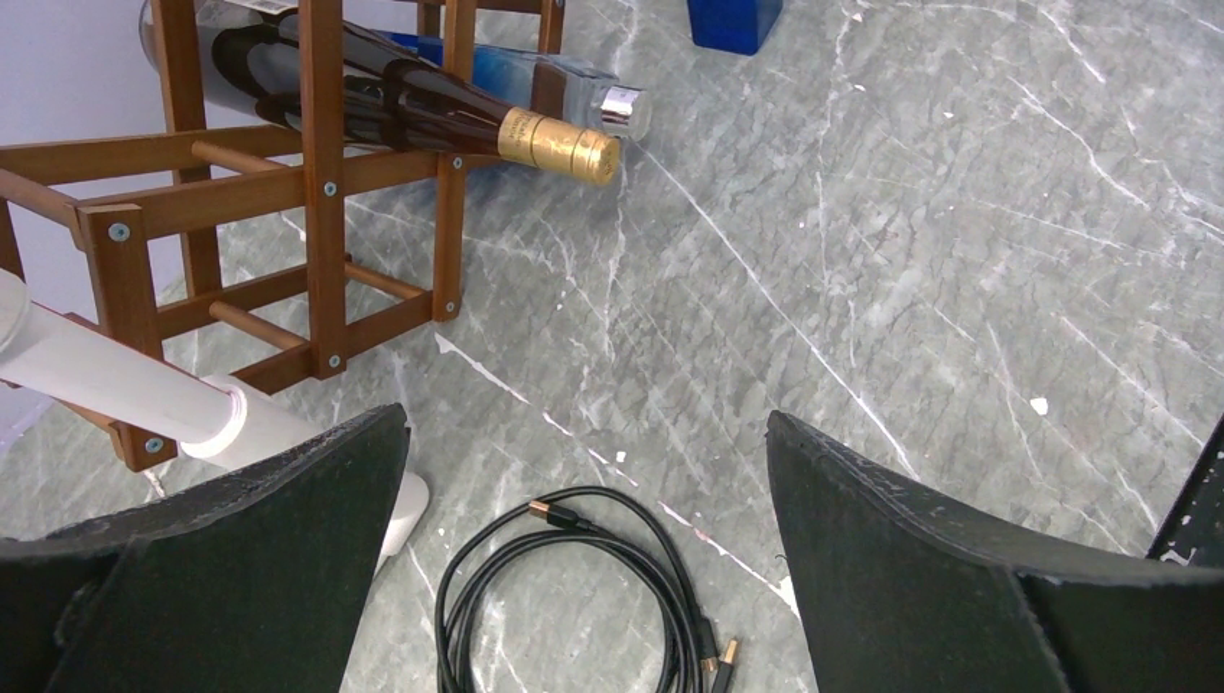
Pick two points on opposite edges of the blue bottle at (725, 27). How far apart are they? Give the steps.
Physical span ≈ 6.5 cm
Endpoints: (690, 27), (771, 27)
Span in pixels = 771 − 690 = 81 px
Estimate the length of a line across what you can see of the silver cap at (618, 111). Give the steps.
Physical span ≈ 3.4 cm
Endpoints: (600, 108), (650, 117)
Span in pixels = √((650 − 600)² + (117 − 108)²) = 51 px
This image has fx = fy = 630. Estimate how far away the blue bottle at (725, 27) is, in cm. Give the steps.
Depth = focal length × physical span / span in pixels = 630 × 6.5 / 81 = 50.6 cm
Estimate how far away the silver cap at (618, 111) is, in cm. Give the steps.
Depth = focal length × physical span / span in pixels = 630 × 3.4 / 51 = 42.0 cm
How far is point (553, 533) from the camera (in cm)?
37.7
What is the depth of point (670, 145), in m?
0.489
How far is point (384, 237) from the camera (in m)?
0.524
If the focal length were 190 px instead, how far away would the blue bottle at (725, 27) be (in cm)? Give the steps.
Depth = focal length × physical span / span in pixels = 190 × 6.5 / 81 = 15.2 cm
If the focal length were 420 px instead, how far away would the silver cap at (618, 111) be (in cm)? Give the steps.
Depth = focal length × physical span / span in pixels = 420 × 3.4 / 51 = 28.0 cm
